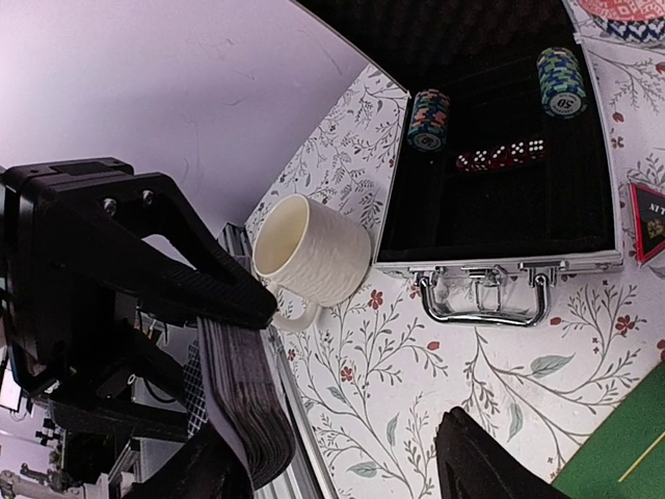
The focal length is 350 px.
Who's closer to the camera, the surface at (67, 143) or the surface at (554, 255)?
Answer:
The nearer one is the surface at (554, 255).
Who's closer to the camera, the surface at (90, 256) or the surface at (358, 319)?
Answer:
The nearer one is the surface at (90, 256).
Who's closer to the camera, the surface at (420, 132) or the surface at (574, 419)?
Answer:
The nearer one is the surface at (574, 419).
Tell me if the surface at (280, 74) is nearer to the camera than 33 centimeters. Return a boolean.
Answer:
False
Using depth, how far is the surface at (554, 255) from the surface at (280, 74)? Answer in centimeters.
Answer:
Approximately 53.9 centimeters.
